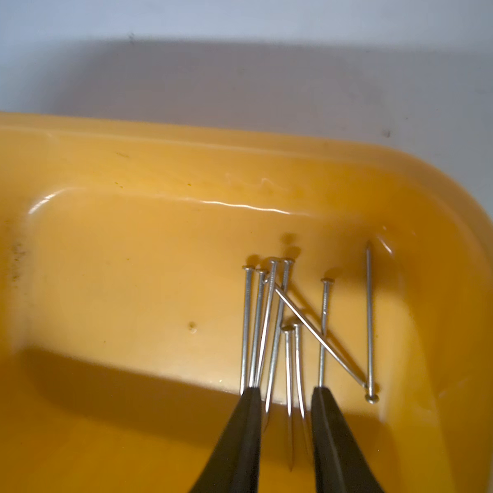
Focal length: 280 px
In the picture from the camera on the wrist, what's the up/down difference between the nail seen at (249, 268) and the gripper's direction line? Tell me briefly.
1.3 cm up.
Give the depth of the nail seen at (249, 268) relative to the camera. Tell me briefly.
Estimated at 14.4 cm.
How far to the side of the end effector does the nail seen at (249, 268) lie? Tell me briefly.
Estimate: 1.9 cm left.
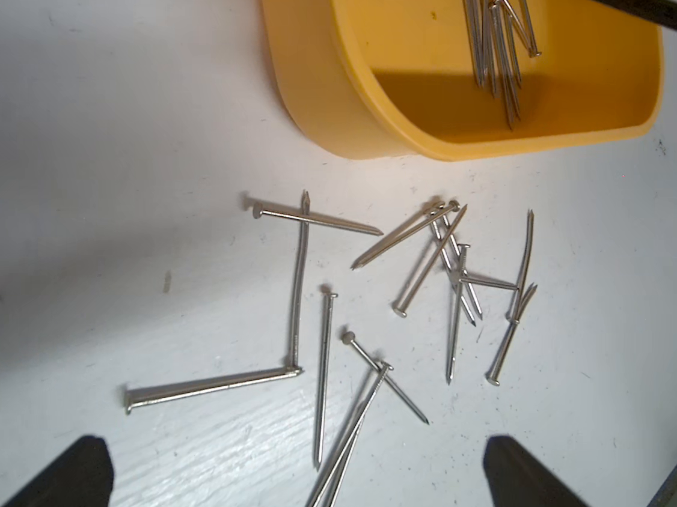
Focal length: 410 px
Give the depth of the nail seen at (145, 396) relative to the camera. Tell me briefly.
Estimated at 14.8 cm.
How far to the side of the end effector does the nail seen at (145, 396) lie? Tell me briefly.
Estimate: 5.7 cm left.
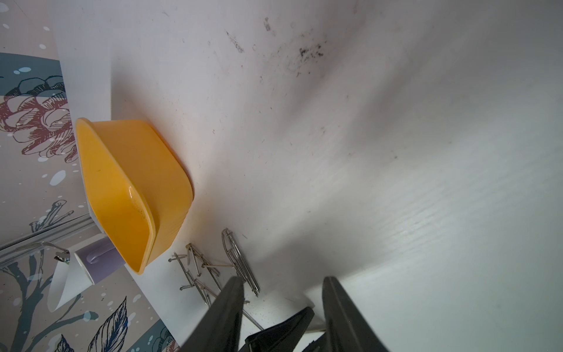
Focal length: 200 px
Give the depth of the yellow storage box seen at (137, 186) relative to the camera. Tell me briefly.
Estimated at 21.1 cm.
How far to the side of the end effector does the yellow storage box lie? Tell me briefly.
Estimate: 15.6 cm left.
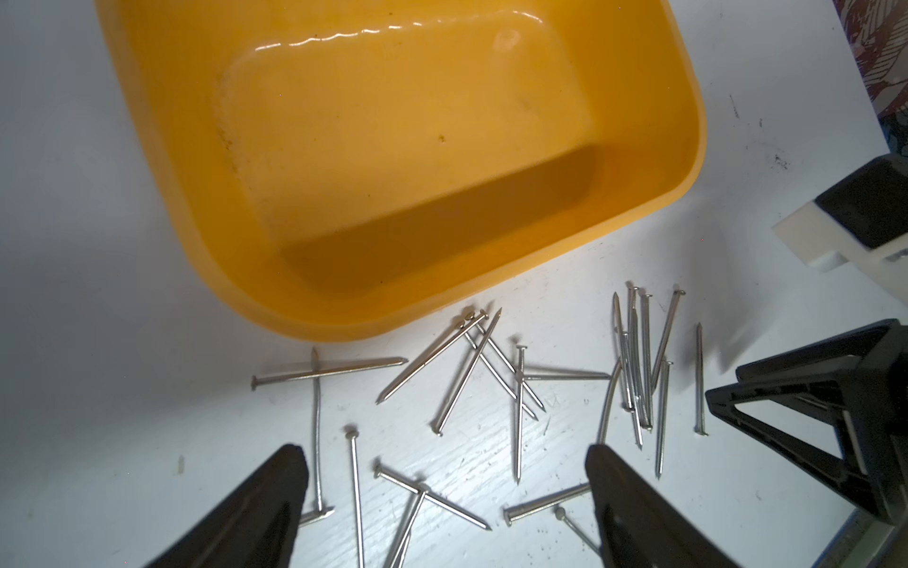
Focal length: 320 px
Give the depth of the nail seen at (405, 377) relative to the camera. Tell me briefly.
Estimated at 17.2 cm.
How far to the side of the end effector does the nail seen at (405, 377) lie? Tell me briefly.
Estimate: 2.4 cm left.
